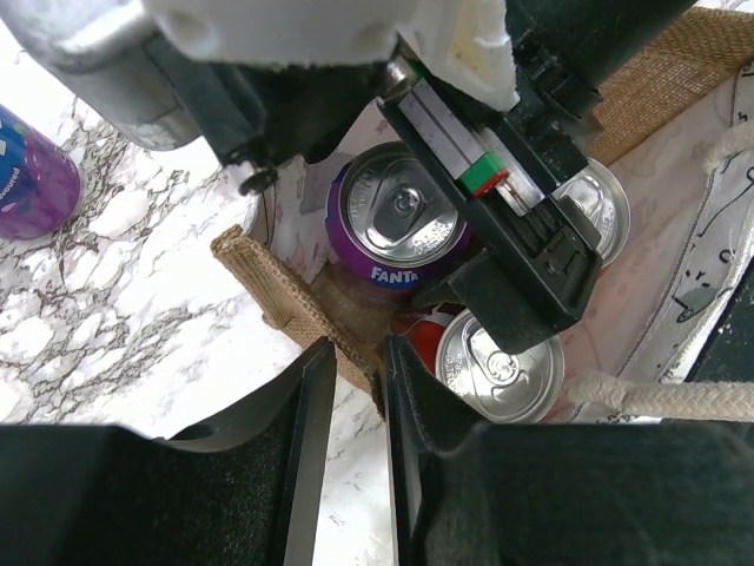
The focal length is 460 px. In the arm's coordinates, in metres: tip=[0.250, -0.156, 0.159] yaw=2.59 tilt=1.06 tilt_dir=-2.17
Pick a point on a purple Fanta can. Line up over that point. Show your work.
Purple Fanta can: at (396, 232)
Spot straight below the gripper: (359, 346)
Gap right in the image ≈ 0.016 m
Gap up in the image ≈ 0.049 m
Image right, in the arm's axes = (cos(yaw), sin(yaw)) = (cos(2.59), sin(2.59)) = (-0.852, 0.524)
Image up, in the arm's axes = (-sin(yaw), cos(yaw)) = (-0.524, -0.852)
Move = gap right × image right + gap up × image up = 0.016 × (-0.852, 0.524) + 0.049 × (-0.524, -0.852) = (-0.039, -0.033) m
Goal = tip + move = (0.250, -0.156) + (-0.039, -0.033) = (0.211, -0.189) m
Distance to move = √((-0.039)² + (-0.033)²) = 0.051 m
Already lined up (within 0.02 m)? 0.051 ≥ 0.02, so no
